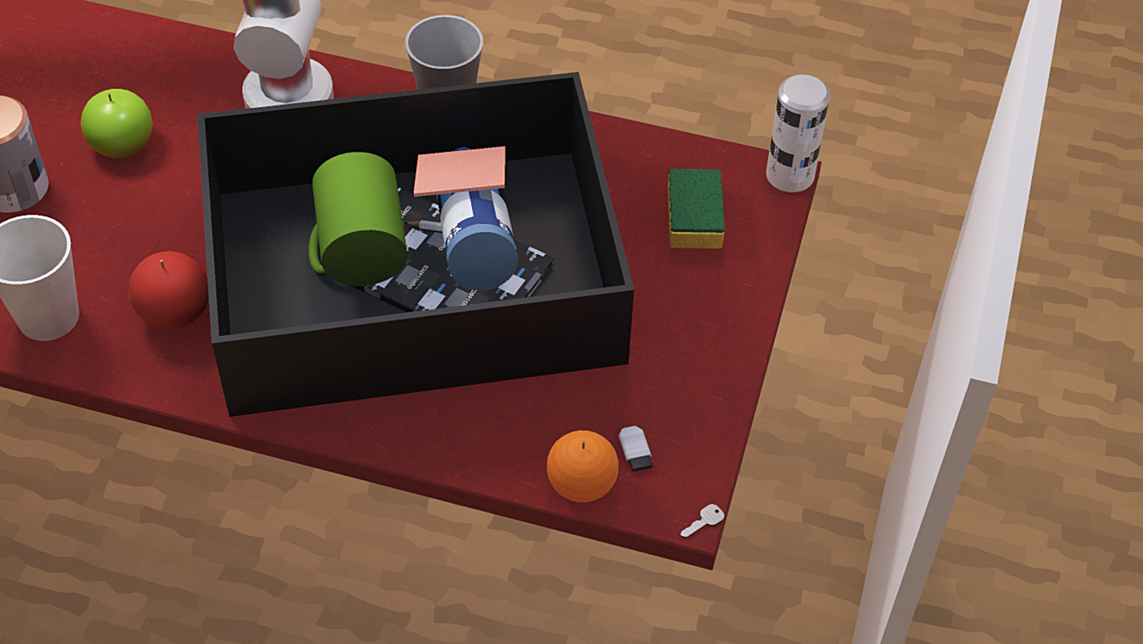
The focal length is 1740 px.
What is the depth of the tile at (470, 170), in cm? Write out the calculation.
Actual span ≈ 9.2 cm
Opposite edges: (415, 175), (504, 167)
Span in pixels = √((504 - 415)² + (175 - 167)²) = 89 px
Depth = focal length · actual span / span in pixels = 1740 · 9.2 / 89 = 179.9 cm
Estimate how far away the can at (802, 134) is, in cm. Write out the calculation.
Actual span ≈ 5.2 cm
Opposite edges: (773, 129), (821, 138)
Span in pixels = √((821 - 773)² + (138 - 129)²) = 49 px
Depth = focal length · actual span / span in pixels = 1740 · 5.2 / 49 = 184.7 cm
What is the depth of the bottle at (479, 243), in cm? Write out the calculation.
Actual span ≈ 10.1 cm
Opposite edges: (471, 191), (487, 290)
Span in pixels = √((487 - 471)² + (290 - 191)²) = 100 px
Depth = focal length · actual span / span in pixels = 1740 · 10.1 / 100 = 175.7 cm
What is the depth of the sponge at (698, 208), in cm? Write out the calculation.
Actual span ≈ 5.8 cm
Opposite edges: (668, 208), (722, 208)
Span in pixels = 722 - 668 = 54 px
Depth = focal length · actual span / span in pixels = 1740 · 5.8 / 54 = 186.9 cm
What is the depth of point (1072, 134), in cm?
281.5
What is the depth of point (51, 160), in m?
1.915
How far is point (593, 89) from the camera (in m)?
2.857
